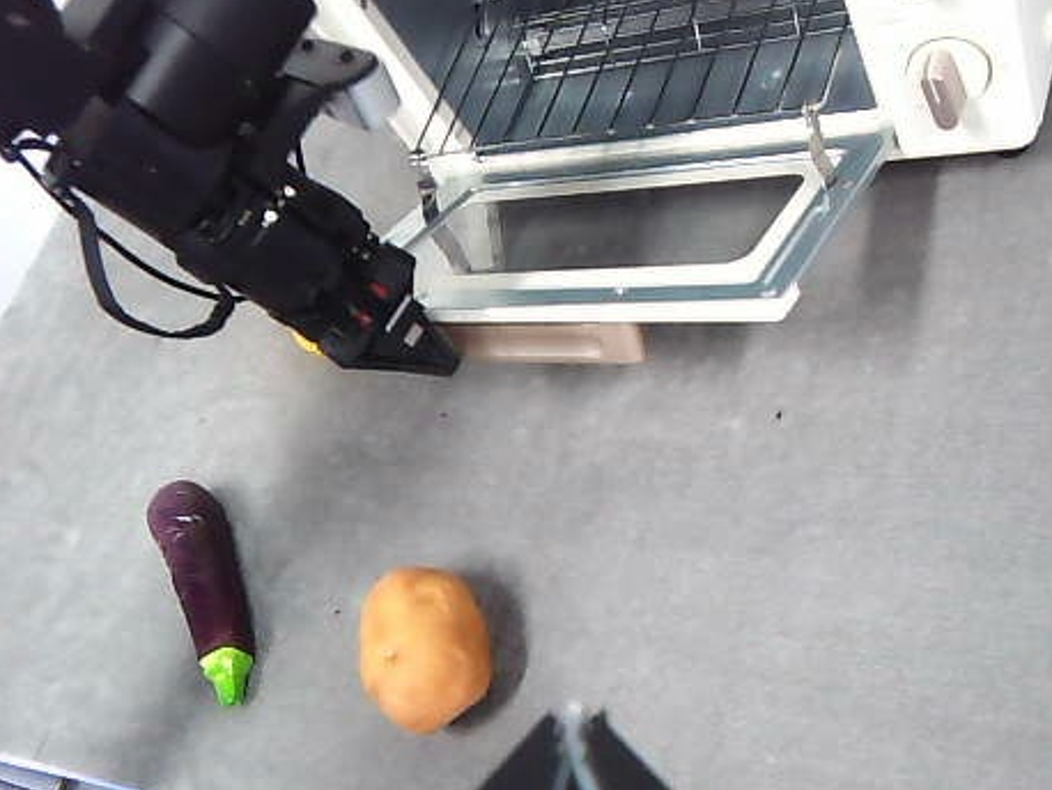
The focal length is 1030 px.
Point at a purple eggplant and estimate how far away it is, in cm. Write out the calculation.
Position in the image: (203, 593)
Endpoints: (180, 602), (243, 579)
Apparent size = sqrt((243 - 180)**2 + (602 - 579)**2) = 67 px
True size ~ 3.9 cm
Distance from the camera = focal length * true size / apparent size = 1030 * 3.9 / 67 = 60.0 cm
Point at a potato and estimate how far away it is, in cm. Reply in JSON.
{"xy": [428, 648], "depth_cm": 49.3}
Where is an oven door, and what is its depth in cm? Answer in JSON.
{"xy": [839, 205], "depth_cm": 49.5}
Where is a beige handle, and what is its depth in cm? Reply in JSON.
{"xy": [543, 341], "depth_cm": 56.7}
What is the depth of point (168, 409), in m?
0.771
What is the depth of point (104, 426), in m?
0.800
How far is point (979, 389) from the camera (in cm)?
48.0
